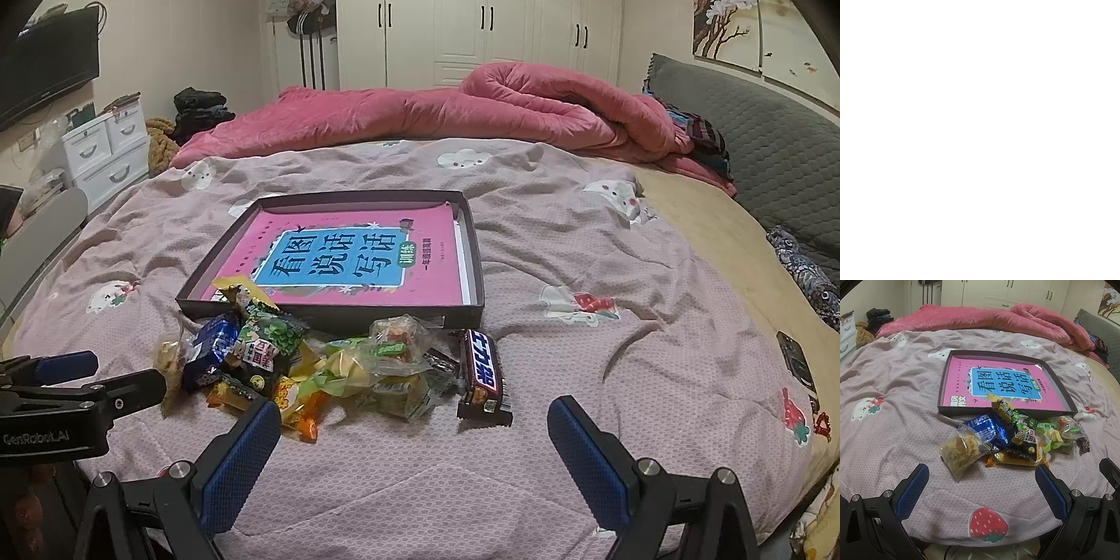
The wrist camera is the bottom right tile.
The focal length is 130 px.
For this image, determine the depth of the blue packet at column 988, row 430. Tell me briefly. About 19.1 cm from the camera.
Give me the depth of the surface at column 964, row 405. Tell me briefly. Estimated at 25.5 cm.
I want to know how far the blue packet at column 988, row 430 is from the surface at column 913, row 342. Tell me briefly. approx 48.5 cm
Which has the lower depth value, the surface at column 935, row 326 or the surface at column 882, row 394? Tell me briefly. I'd say the surface at column 882, row 394.
Could you estimate how far the surface at column 941, row 345 is from the camera? Tell me briefly. About 38.6 cm.
Which is the more distant of the surface at column 913, row 342 and the surface at column 912, row 460? Tell me briefly. That would be the surface at column 913, row 342.
70 cm: is the surface at column 1091, row 400 farther than that from the camera? No.
How distant is the surface at column 882, row 394 from the surface at column 1091, row 400? Tell me briefly. Straight line: 61.7 cm.
